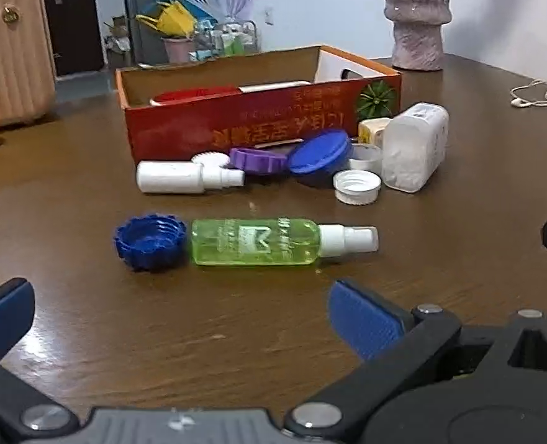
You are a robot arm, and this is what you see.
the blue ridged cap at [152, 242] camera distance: 33.2 cm
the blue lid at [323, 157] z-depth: 42.2 cm
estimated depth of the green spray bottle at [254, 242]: 31.4 cm
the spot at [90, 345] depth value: 26.0 cm
